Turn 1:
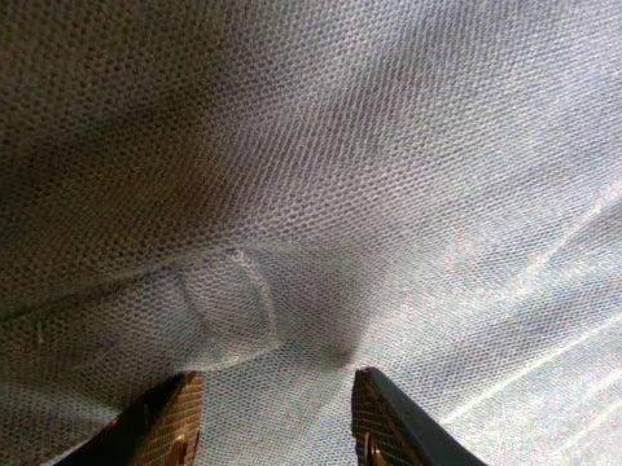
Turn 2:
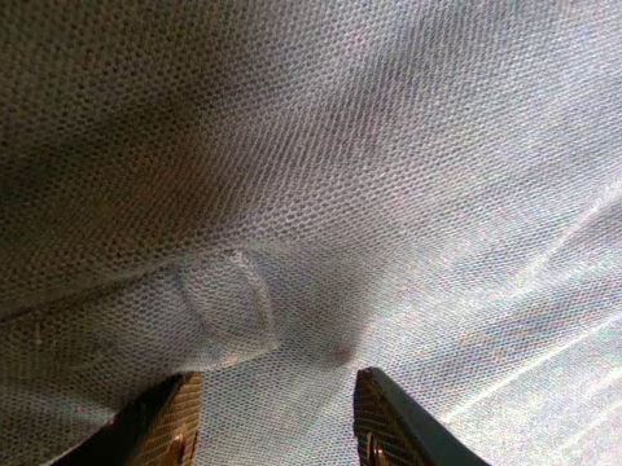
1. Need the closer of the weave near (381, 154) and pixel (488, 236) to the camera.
The weave near (381, 154).
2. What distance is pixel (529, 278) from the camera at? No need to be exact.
120 millimetres.
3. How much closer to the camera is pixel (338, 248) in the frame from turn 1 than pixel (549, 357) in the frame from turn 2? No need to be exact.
48 millimetres.
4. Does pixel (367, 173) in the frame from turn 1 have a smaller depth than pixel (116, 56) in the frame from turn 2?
No.
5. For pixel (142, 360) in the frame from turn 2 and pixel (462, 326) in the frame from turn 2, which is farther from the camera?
Pixel (462, 326) in the frame from turn 2.
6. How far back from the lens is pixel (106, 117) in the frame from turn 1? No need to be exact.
64 millimetres.
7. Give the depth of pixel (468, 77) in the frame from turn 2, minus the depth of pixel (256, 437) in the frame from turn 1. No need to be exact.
-22 millimetres.
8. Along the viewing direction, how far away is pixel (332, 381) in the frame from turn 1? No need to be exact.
110 millimetres.
